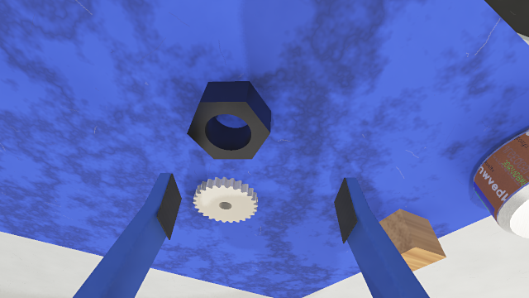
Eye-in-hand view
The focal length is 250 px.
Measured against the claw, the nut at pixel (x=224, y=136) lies left.
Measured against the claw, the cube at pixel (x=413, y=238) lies right.
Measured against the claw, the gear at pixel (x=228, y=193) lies left.
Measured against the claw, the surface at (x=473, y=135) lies right.
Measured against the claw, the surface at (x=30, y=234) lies left.
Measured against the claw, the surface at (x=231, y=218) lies left.
